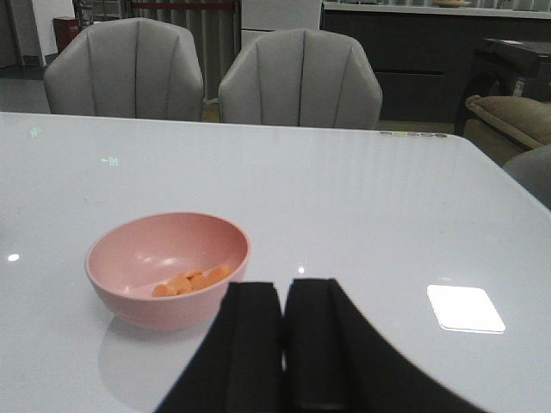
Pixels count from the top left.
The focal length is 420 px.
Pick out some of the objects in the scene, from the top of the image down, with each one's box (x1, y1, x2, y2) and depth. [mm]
- gray upholstered chair: [44, 18, 203, 121]; 1342 mm
- gray upholstered chair: [219, 29, 382, 129]; 1293 mm
- black washing machine: [455, 39, 551, 136]; 1767 mm
- brown cushion: [466, 95, 551, 149]; 1288 mm
- brown cushion: [463, 118, 526, 165]; 1410 mm
- gray upholstered chair: [503, 144, 551, 209]; 683 mm
- pink bowl: [85, 213, 250, 330]; 362 mm
- orange food piece: [206, 265, 230, 285]; 393 mm
- orange food piece: [167, 273, 193, 294]; 385 mm
- orange food piece: [189, 274, 207, 291]; 384 mm
- orange food piece: [152, 284, 177, 297]; 368 mm

